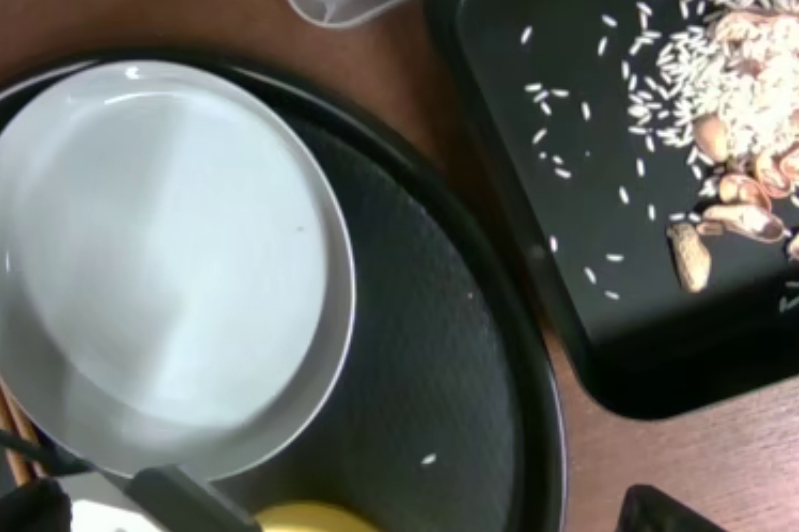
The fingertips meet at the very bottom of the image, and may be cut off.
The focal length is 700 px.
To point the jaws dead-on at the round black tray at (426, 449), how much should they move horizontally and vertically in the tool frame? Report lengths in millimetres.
It's 38 millimetres right and 128 millimetres down.
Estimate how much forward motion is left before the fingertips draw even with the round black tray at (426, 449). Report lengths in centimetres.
The round black tray at (426, 449): 17.1 centimetres.
